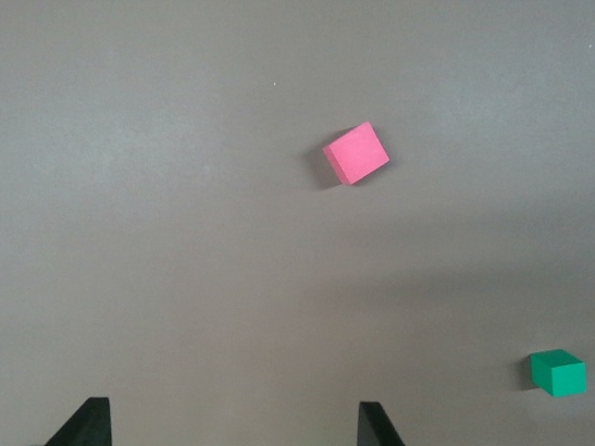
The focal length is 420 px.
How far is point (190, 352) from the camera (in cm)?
66.7
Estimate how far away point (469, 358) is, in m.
0.665
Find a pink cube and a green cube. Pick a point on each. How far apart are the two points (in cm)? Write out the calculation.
Pink cube: pixel (356, 155), depth ≈ 54.7 cm
Green cube: pixel (558, 372), depth ≈ 61.6 cm
Offset across the image ≈ 43.6 cm
Depth offset = 61.6 − 54.7 = 6.9 cm
Distance = √(offset across the image² + depth offset²) = √(43.6² + 6.9²) = 44.1 cm
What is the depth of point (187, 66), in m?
0.582
